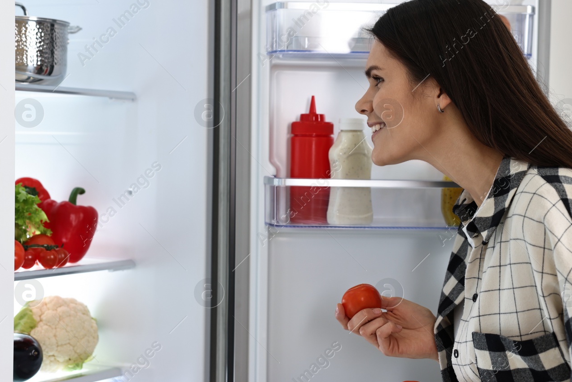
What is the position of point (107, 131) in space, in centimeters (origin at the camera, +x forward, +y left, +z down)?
(147, 43, -14)

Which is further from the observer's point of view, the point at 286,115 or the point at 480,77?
the point at 286,115

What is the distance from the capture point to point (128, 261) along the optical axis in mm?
1436

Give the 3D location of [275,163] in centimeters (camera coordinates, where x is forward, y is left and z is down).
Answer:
(130, 2, -6)

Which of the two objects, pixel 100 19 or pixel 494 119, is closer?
pixel 494 119

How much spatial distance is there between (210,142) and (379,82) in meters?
0.44

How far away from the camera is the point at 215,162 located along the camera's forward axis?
1.39m

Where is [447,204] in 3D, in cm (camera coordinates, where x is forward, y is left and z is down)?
(128, -34, 3)

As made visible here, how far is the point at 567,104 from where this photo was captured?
124cm

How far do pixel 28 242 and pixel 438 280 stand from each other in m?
0.88

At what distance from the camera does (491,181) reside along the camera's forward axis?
3.43 feet

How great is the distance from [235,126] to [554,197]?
0.72m

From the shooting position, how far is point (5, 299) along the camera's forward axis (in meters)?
0.84

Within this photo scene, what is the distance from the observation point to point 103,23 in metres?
1.42

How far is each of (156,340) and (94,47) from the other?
0.69m

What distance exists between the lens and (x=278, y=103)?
4.28ft

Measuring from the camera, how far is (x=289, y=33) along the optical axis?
1234mm

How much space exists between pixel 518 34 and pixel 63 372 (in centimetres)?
121

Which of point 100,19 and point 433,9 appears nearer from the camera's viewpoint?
point 433,9

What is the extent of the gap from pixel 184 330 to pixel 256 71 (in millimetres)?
600

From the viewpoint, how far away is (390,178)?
4.39 feet
